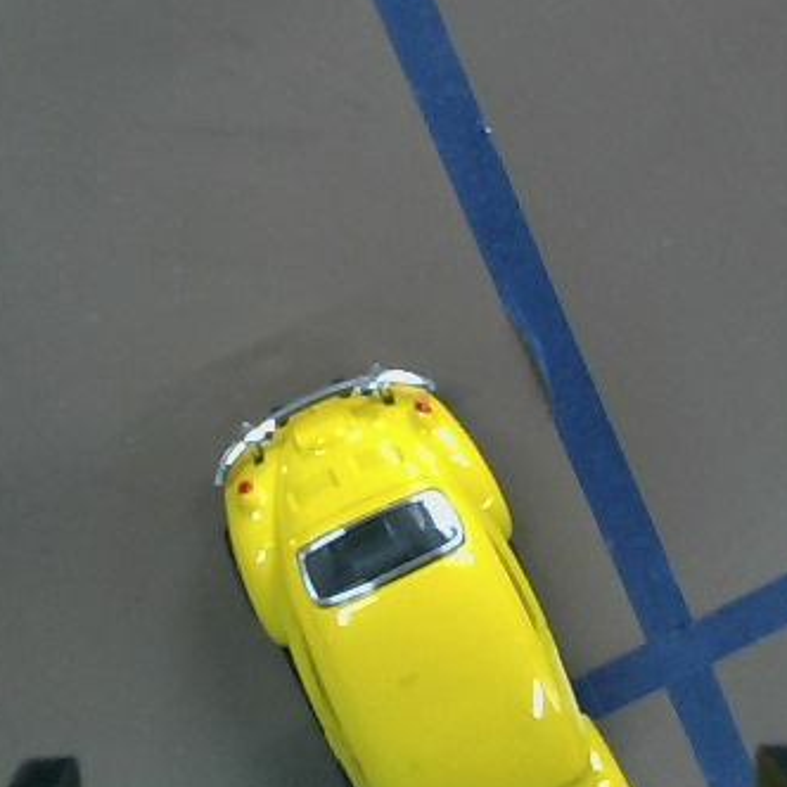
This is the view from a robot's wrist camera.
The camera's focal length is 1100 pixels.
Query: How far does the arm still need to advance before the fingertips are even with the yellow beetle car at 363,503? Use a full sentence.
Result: Ignoring sideways offset, the yellow beetle car at 363,503 is ahead of the fingertips along the tool axis by 17 mm.
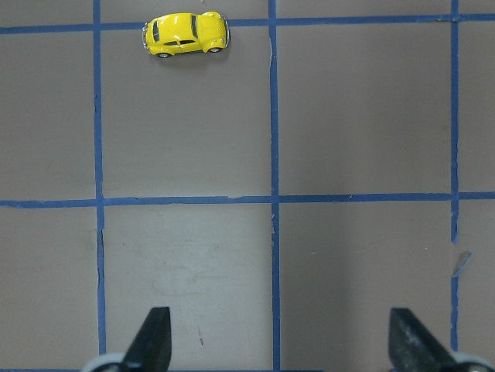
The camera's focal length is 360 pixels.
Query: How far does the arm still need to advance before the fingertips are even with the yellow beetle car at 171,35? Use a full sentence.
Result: Ignoring sideways offset, the yellow beetle car at 171,35 is ahead of the fingertips along the tool axis by 317 mm.
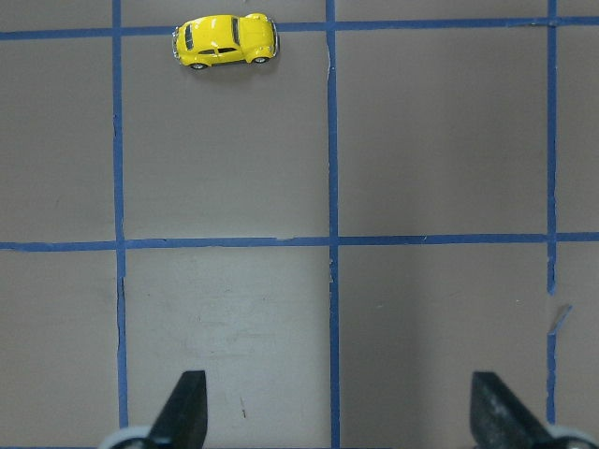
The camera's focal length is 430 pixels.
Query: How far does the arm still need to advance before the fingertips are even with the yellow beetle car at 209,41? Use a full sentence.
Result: Ignoring sideways offset, the yellow beetle car at 209,41 is ahead of the fingertips along the tool axis by 314 mm.
